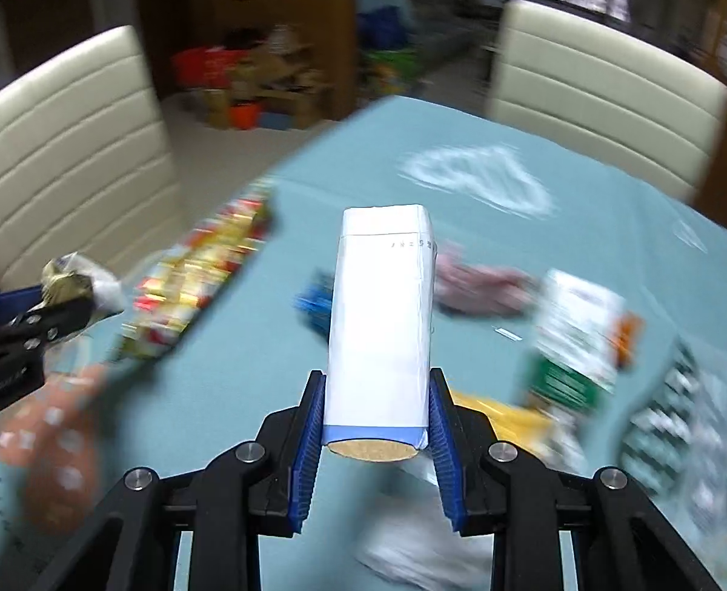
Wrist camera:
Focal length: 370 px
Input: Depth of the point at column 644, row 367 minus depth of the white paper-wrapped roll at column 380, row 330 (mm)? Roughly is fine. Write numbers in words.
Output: one hundred twelve millimetres
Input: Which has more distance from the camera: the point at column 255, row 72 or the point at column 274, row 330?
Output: the point at column 255, row 72
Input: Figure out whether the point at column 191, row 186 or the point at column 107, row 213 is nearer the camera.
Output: the point at column 107, row 213
